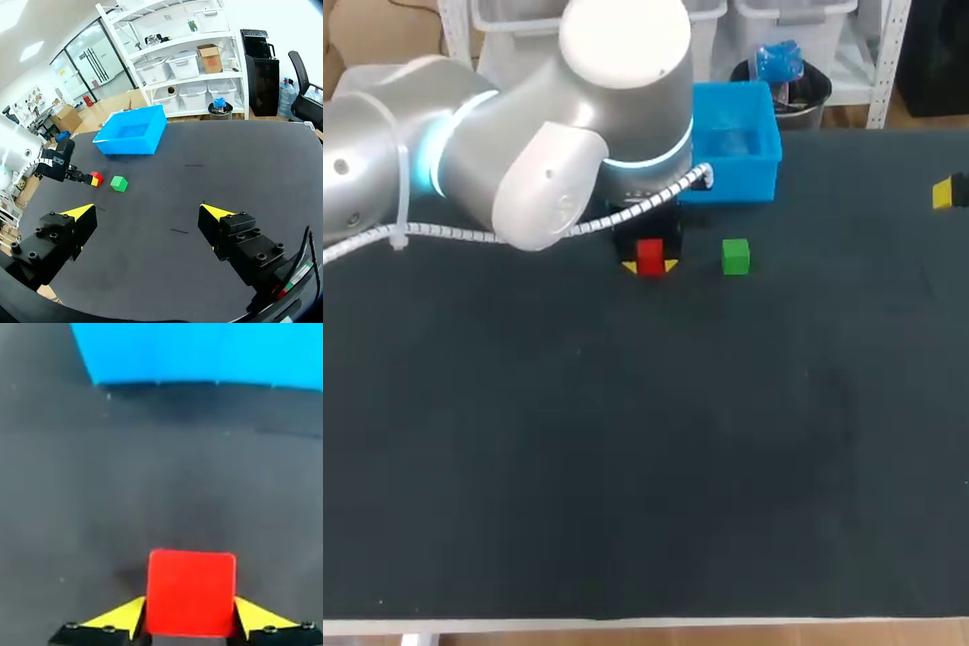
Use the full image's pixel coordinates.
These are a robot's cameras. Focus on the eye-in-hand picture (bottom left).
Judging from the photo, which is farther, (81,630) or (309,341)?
(309,341)

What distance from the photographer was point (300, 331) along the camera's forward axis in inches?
4.43

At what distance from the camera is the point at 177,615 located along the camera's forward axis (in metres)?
0.095

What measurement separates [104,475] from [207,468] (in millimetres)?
52

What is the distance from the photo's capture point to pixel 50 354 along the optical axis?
0.579ft

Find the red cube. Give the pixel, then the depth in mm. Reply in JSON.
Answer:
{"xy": [191, 592], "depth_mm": 96}

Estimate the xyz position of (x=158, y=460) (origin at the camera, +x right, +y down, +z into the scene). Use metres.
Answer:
(-0.001, -0.012, 0.144)

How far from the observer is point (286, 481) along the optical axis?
0.450ft

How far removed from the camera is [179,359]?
0.467 ft

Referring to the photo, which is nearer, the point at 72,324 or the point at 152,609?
the point at 152,609

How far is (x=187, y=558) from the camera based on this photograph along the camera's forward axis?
9.9 centimetres

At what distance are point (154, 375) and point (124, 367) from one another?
0.018m

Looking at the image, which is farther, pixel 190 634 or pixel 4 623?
pixel 4 623

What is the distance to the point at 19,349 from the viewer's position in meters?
0.182

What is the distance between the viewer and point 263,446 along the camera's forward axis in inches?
5.68

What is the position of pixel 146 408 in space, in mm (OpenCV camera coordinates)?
(-9, -42, 156)

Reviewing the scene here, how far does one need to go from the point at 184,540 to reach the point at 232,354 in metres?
0.097

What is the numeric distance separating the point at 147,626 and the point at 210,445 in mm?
93
